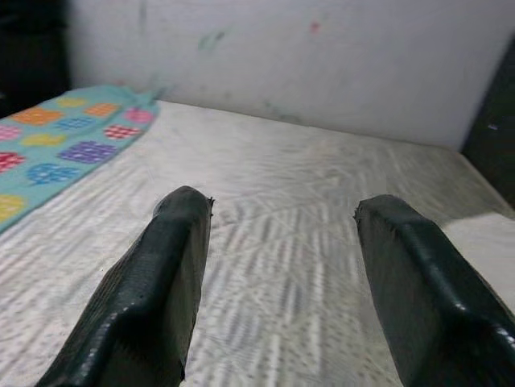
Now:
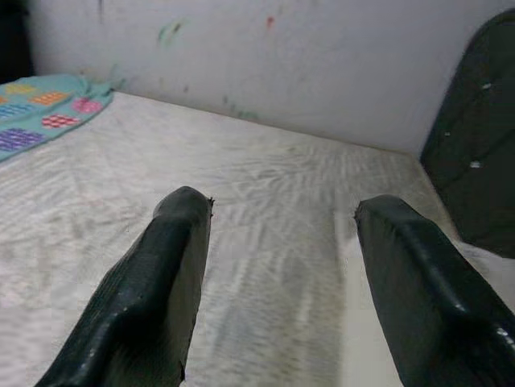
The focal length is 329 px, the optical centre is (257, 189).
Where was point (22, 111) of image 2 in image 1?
[85, 124]
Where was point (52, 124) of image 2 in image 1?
[116, 135]
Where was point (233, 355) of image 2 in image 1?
[378, 340]
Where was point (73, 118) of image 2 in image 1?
[132, 128]
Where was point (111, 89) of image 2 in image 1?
[154, 98]
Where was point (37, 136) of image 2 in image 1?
[109, 148]
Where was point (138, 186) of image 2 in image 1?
[223, 191]
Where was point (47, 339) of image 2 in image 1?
[214, 335]
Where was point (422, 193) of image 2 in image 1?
[475, 184]
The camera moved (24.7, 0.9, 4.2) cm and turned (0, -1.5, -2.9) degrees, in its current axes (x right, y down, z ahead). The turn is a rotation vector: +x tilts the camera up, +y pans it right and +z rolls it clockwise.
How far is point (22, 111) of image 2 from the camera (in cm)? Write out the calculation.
Same point in image 1: (85, 124)
Lens distortion: small
Corrected for the turn = (85, 124) rotated by (0, 1.5, 2.9) degrees = (99, 117)
Shift in x = 99 − 22 = 77 px
Pixels from centre = 99 − 257 = -158 px
Depth = (focal length × move right − pixels from centre × move ahead) ÷ shift = (329 × 24.7 − (-158) × 4.2) ÷ 77 = (8126.3 − (-663.6)) ÷ 77 = 8789.9 ÷ 77 = 114.2 cm
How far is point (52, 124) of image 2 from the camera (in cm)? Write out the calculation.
Same point in image 1: (116, 135)
Lens distortion: small
Corrected for the turn = (116, 135) rotated by (0, 1.5, 2.9) degrees = (129, 129)
Shift in x = 129 − 52 = 77 px
Pixels from centre = 129 − 257 = -128 px
Depth = (focal length × move right − pixels from centre × move ahead) ÷ shift = (329 × 24.7 − (-128) × 4.2) ÷ 77 = (8126.3 − (-537.6)) ÷ 77 = 8663.9 ÷ 77 = 112.5 cm
